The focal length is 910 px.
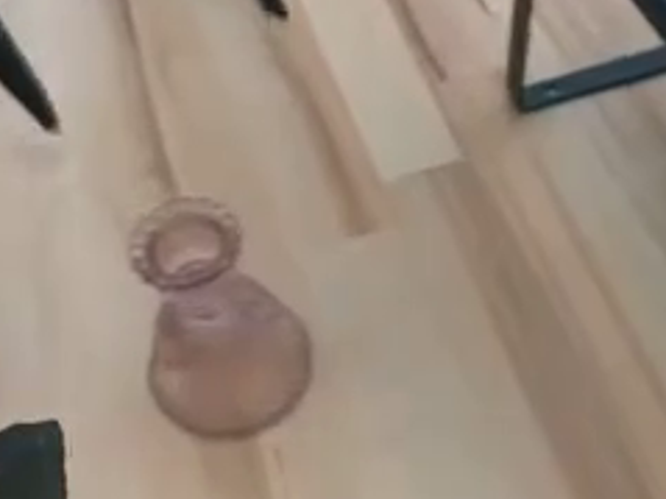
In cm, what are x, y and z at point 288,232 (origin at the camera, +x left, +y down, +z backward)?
(2.1, -0.7, -42.2)

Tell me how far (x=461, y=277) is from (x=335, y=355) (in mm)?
66

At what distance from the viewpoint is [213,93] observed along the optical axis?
479 mm

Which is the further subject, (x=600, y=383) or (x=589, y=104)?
(x=589, y=104)

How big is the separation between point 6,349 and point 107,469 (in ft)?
0.26

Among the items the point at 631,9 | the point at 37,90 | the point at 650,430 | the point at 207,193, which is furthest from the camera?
the point at 631,9

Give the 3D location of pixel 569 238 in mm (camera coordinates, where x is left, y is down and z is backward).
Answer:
(-105, -4, -407)

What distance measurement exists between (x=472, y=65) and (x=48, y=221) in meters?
0.23

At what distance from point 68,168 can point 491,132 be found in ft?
0.70

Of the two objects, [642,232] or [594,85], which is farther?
[594,85]

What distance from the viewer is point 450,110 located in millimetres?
458

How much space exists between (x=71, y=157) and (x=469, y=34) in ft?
0.71

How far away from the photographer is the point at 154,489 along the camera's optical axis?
354 millimetres

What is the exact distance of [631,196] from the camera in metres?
0.42

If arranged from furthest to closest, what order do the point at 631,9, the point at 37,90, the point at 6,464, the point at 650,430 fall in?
the point at 631,9
the point at 650,430
the point at 37,90
the point at 6,464

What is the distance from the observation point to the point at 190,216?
0.32 meters

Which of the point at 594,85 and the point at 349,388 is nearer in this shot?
the point at 349,388

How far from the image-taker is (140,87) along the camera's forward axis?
0.49 meters

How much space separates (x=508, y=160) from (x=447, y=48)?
82 mm

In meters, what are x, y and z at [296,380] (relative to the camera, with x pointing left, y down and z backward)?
(0.015, 0.054, -0.370)

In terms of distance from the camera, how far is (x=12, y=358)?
395 millimetres

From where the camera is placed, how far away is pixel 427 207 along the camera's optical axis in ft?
1.39

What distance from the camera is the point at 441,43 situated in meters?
0.49
